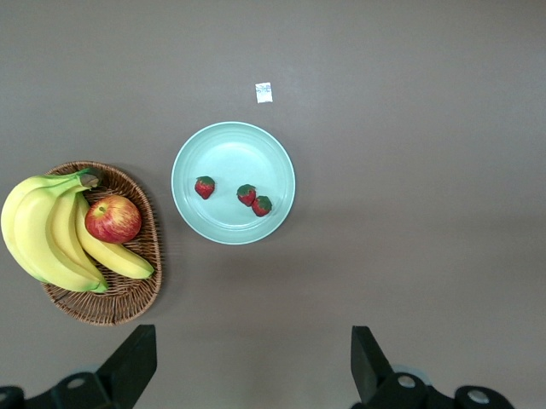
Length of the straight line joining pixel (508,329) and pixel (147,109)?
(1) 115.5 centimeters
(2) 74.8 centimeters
2
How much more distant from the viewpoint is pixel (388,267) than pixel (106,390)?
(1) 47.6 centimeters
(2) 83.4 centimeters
1
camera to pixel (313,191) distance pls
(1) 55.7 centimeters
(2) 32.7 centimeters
1
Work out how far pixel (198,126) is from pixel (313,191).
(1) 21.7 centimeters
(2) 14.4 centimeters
1
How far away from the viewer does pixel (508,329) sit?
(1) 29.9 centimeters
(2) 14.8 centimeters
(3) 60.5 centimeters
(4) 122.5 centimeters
3
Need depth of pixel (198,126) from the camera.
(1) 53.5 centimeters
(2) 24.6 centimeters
1
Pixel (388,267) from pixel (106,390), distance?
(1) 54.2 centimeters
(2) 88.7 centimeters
1
